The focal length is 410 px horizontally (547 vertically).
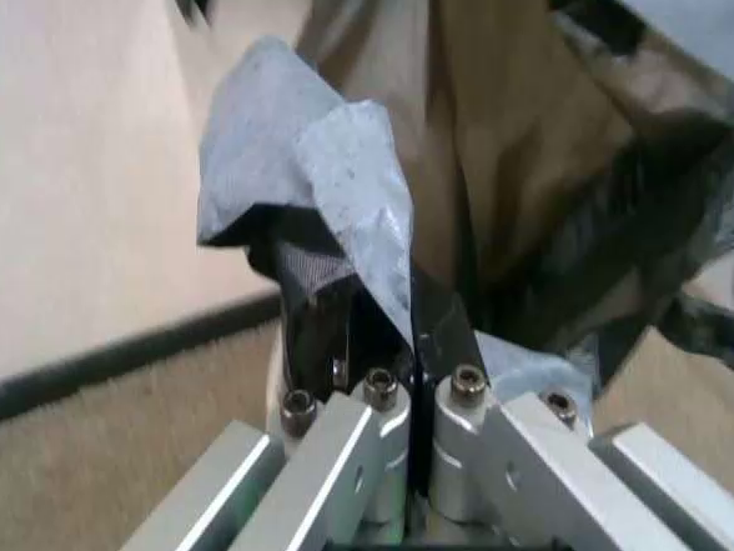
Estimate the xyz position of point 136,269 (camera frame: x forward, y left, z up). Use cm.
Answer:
(48.3, 27.9, 0.6)

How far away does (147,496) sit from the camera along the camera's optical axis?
1.609ft

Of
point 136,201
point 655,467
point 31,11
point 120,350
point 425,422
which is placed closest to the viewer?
point 655,467

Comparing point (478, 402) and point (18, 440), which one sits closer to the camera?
point (478, 402)

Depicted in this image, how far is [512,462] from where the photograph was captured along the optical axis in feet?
0.250

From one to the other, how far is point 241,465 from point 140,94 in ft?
1.296

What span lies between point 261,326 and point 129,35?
1.215 ft

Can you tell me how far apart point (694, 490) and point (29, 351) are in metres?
0.613

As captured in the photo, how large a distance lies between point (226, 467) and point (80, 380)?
22.86 inches

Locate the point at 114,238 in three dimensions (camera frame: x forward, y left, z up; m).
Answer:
(0.448, 0.284, 0.031)

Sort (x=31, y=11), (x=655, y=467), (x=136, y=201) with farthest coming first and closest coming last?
(x=136, y=201)
(x=31, y=11)
(x=655, y=467)

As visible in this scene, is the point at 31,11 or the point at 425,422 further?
the point at 31,11

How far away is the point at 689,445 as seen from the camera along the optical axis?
2.219 ft

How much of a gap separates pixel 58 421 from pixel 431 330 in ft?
1.950

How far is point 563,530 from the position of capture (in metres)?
0.065

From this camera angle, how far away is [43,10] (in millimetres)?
314

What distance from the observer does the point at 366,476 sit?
3.16 inches

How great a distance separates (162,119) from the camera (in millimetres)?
403

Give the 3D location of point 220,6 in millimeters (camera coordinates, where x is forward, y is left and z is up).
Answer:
(374, 137, 188)

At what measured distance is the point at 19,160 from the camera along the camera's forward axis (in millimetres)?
361

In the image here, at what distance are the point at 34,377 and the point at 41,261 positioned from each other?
0.145 m

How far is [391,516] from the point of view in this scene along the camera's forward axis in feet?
0.311

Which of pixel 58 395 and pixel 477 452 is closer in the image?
pixel 477 452
